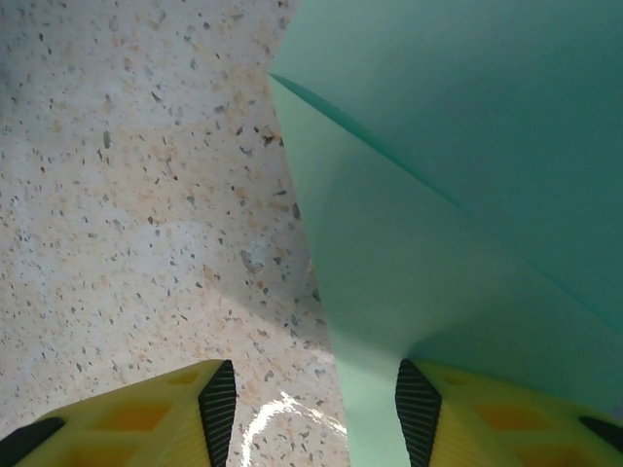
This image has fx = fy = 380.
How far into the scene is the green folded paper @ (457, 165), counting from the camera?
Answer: 7.6 cm
